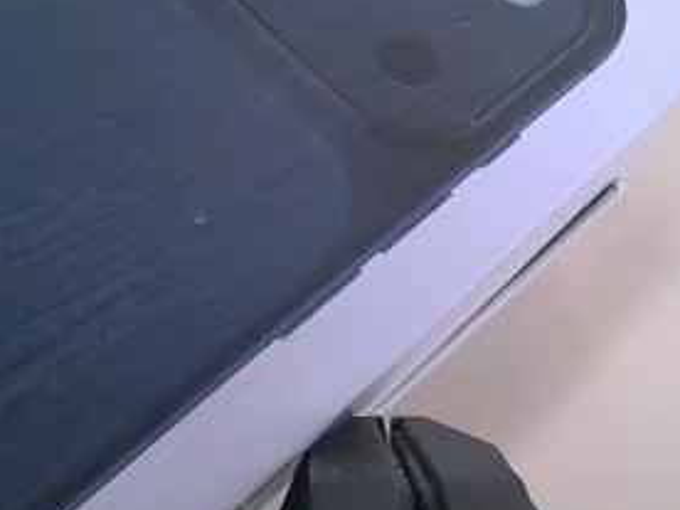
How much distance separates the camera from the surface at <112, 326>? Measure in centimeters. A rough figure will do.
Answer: 9 cm
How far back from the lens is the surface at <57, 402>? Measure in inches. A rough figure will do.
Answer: 3 in
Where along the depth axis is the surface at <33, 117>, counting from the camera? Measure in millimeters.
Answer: 96 mm
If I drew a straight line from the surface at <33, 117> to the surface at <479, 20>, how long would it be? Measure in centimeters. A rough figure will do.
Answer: 5 cm
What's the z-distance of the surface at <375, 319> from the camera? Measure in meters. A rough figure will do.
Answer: 0.09 m
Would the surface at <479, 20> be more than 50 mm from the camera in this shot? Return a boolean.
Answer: true
